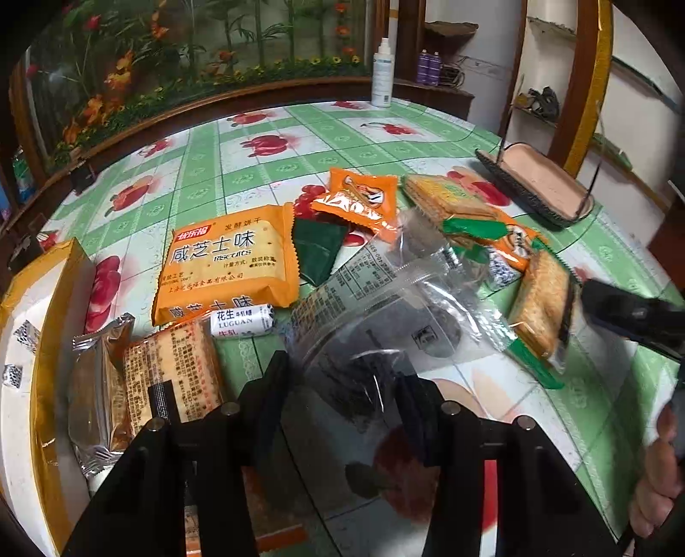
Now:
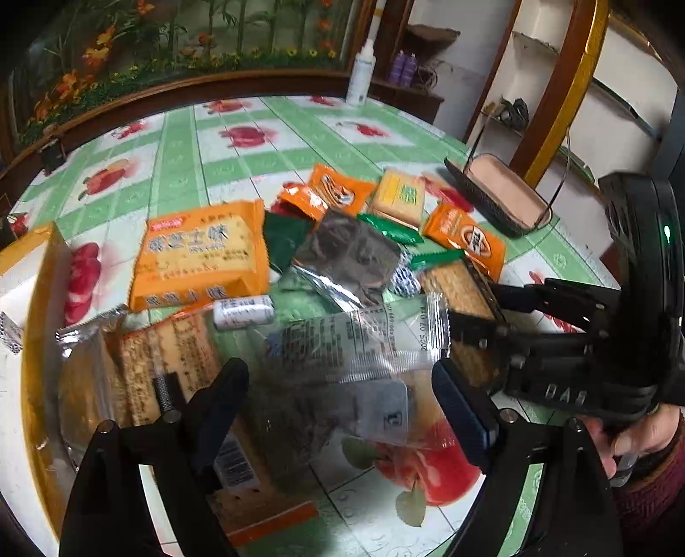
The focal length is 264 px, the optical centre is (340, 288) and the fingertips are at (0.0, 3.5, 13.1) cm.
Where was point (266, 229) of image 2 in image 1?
[295, 234]
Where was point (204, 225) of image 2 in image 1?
[230, 232]
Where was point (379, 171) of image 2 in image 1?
[407, 168]
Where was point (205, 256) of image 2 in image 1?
[230, 265]
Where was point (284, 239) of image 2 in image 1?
[316, 247]
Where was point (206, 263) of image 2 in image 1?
[232, 272]
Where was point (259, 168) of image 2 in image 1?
[279, 173]
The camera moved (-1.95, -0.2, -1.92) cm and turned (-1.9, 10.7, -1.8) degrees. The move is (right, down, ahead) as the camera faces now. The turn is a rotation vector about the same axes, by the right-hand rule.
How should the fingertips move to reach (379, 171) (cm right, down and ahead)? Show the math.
Same point in image 1: (407, 168)
Lens distortion: too large to triangulate
Depth by eye ≈ 29.6 cm
Right of the camera ≈ 4.8 cm
Down from the camera ≈ -14.2 cm
Offset = (right, down, depth) - fingertips = (4.8, -14.2, 29.6) - (0.0, 3.5, 13.1) = (4.8, -17.7, 16.5) cm
Would the fingertips close on that exact spot? no
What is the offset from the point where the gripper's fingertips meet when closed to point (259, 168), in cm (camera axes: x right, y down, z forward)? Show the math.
Same point in image 1: (279, 173)
Lens distortion: too large to triangulate
Depth by eye ≈ 25.5 cm
Right of the camera ≈ -8.8 cm
Down from the camera ≈ -13.0 cm
Offset = (right, down, depth) - fingertips = (-8.8, -13.0, 25.5) - (0.0, 3.5, 13.1) = (-8.8, -16.5, 12.4) cm
Would the fingertips close on that exact spot? no
